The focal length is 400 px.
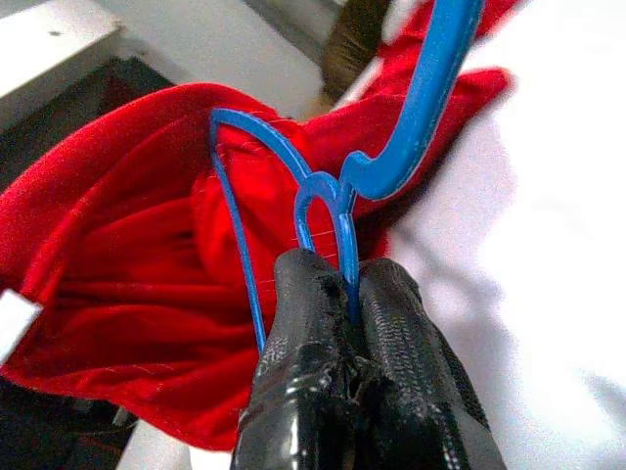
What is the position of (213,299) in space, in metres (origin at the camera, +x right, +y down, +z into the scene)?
(-0.052, 0.035, 0.207)

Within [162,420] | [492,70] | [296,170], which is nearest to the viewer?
[296,170]

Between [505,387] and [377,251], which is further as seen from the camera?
[377,251]

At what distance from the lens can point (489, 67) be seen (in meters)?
0.287

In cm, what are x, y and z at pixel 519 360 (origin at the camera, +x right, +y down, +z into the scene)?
(7.9, 4.9, 15.0)

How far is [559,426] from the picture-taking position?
12.7cm

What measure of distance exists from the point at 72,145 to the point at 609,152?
235mm

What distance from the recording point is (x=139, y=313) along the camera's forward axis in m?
0.191

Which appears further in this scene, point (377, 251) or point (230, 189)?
point (377, 251)

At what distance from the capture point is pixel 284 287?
81 mm

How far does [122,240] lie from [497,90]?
246 mm

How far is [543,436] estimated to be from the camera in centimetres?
13.0

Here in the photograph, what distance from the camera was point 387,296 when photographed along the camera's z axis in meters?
0.076

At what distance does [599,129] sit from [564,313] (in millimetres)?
88

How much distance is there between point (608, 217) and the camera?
14.9 centimetres

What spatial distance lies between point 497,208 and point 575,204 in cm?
4.4

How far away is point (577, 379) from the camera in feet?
0.426

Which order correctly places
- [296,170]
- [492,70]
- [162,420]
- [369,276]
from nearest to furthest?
[369,276] → [296,170] → [162,420] → [492,70]

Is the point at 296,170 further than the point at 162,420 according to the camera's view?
No

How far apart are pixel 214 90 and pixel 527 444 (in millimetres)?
206

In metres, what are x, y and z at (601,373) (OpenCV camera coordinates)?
(0.091, 0.045, 0.125)

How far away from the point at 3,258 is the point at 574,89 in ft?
0.926

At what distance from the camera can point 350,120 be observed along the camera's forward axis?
0.227 meters
